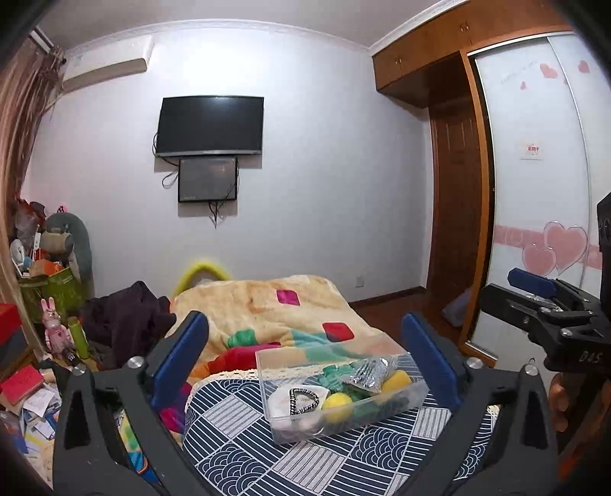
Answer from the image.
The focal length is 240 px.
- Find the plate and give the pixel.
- There isn't a plate in this view.
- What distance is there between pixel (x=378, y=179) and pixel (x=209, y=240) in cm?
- A straight line from pixel (x=378, y=179) to pixel (x=209, y=240) would be 145.7 cm long.
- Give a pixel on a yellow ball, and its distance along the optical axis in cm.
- (x=335, y=402), 26.7 cm
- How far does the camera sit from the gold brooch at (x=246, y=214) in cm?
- This photo doesn't show any gold brooch.
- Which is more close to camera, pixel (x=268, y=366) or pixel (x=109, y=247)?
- Between pixel (x=268, y=366) and pixel (x=109, y=247), the one more in the foreground is pixel (x=268, y=366).
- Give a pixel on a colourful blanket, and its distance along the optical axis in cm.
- (x=282, y=312), 77.8 cm
